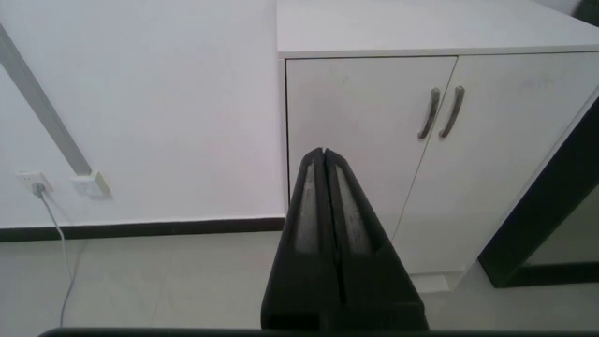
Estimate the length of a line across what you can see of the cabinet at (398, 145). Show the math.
Actual size ≈ 49.4 cm
Endpoints: (287, 145), (559, 145)
Size in pixels = 559 - 287 = 272 px
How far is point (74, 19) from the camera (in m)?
0.620
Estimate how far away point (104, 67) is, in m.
0.689
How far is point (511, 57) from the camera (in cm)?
43.6
